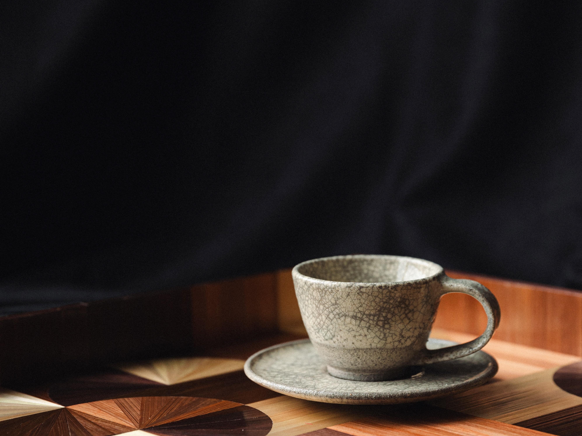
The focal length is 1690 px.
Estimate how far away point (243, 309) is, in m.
1.083
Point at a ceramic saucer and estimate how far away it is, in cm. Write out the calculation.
Pixel: (325, 387)
Opposite edges: (245, 372), (490, 378)
Apparent size = sqrt((490 - 245)**2 + (378 - 372)**2) = 245 px
True size ~ 13.3 cm
Distance from the camera = focal length * true size / apparent size = 1690 * 13.3 / 245 = 91.7 cm
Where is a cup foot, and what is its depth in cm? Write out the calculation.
Pixel: (373, 375)
Opposite edges: (329, 374), (420, 369)
Apparent size = sqrt((420 - 329)**2 + (374 - 369)**2) = 91 px
True size ~ 4.9 cm
Distance from the camera = focal length * true size / apparent size = 1690 * 4.9 / 91 = 91.0 cm
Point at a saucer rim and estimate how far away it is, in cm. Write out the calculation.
Pixel: (374, 384)
Opposite edges: (245, 373), (488, 381)
Apparent size = sqrt((488 - 245)**2 + (381 - 373)**2) = 243 px
True size ~ 12.8 cm
Distance from the camera = focal length * true size / apparent size = 1690 * 12.8 / 243 = 89.0 cm
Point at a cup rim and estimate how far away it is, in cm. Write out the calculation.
Pixel: (368, 256)
Opposite edges: (291, 270), (442, 270)
Apparent size = 442 - 291 = 151 px
True size ~ 8.3 cm
Distance from the camera = focal length * true size / apparent size = 1690 * 8.3 / 151 = 92.9 cm
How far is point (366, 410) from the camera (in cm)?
90.5
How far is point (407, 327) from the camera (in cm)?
89.7
